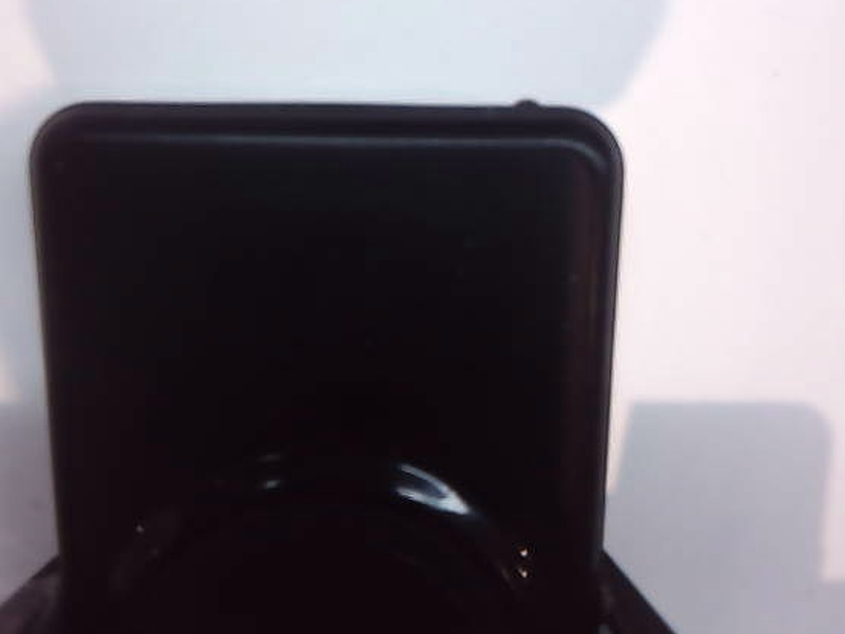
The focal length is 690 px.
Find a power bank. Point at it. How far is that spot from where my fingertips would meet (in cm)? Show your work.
Where the fingertips would meet: pixel (333, 552), depth ≈ 9.6 cm
Power bank: pixel (326, 330), depth ≈ 8.2 cm
Ahead = object depth − fingertip depth = 8.2 − 9.6 = -1.4 cm
Right of the fingertips ≈ 0.0 cm
Down from the fingertips ≈ -3.1 cm
Total distance = √(ahead² + right² + down²) = √((-1.4)² + 0.0² + (-3.1)²) = 3.4 cm
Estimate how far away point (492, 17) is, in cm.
9.2
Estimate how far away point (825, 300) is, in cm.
9.9
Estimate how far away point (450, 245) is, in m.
0.081
